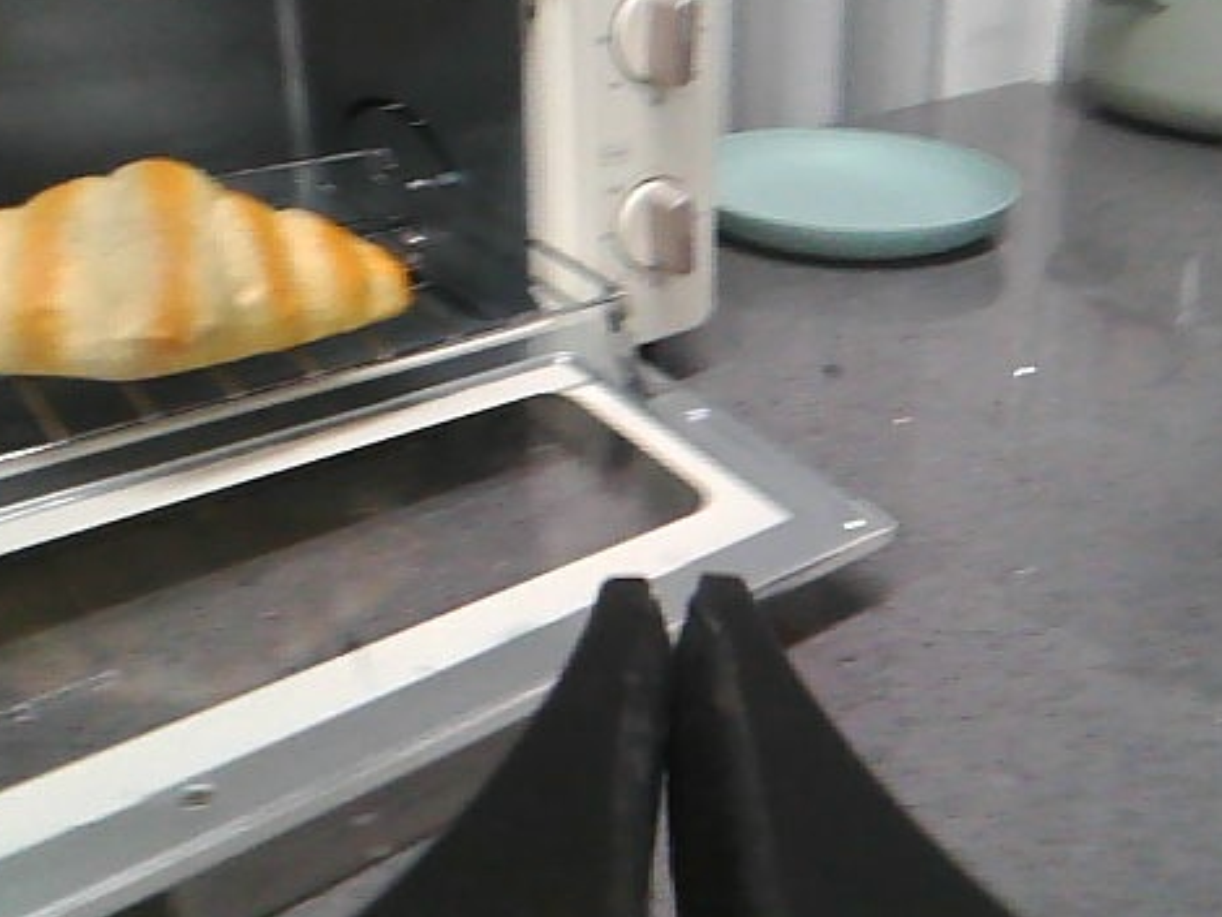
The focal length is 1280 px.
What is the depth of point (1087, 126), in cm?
92.7
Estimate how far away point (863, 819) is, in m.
0.07
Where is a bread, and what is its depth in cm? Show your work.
Pixel: (139, 272)
Edges: (94, 178), (134, 380)
Size in the image = sqrt((134 - 94)^2 + (380 - 178)^2) = 206 px
True size: about 5.7 cm
Depth = focal length * true size / size in the image = 1280 * 5.7 / 206 = 35.4 cm
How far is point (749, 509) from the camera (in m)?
0.38
